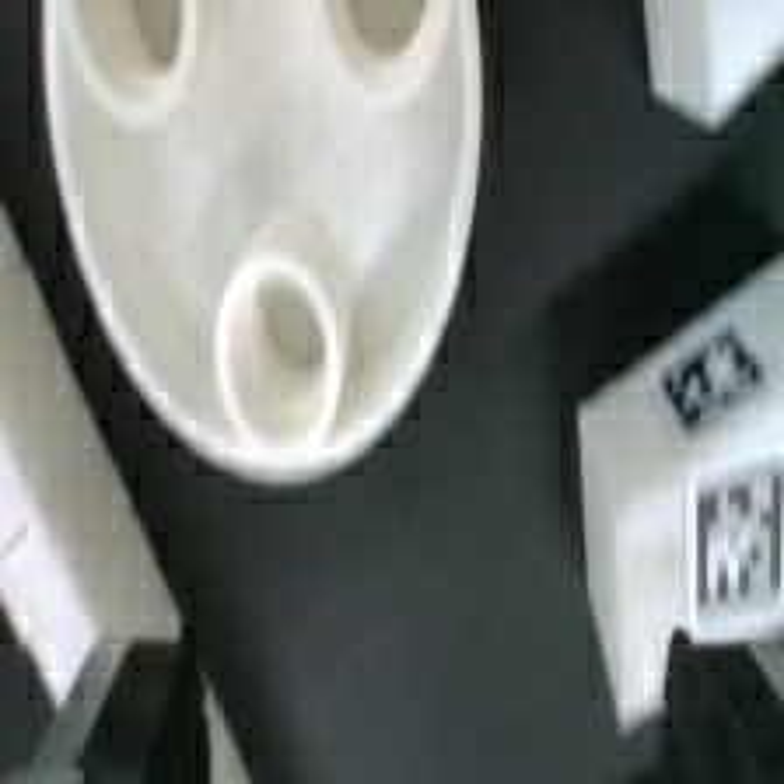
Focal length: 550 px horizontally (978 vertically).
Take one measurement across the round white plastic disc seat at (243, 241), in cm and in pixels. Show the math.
Real span: about 9.6 cm
Opposite edges: (75, 241), (467, 241)
Apparent span = 467 - 75 = 392 px
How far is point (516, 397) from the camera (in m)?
0.17
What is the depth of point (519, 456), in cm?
17.3
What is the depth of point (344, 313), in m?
0.15
